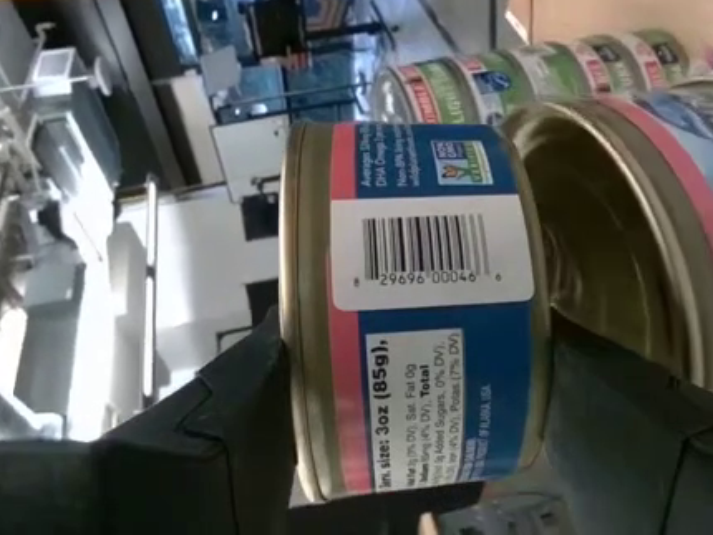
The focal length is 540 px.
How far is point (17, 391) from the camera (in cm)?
313.9
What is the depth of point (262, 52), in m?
4.02
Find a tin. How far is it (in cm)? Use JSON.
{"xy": [415, 305], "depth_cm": 8.5}
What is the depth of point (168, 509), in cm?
4.5
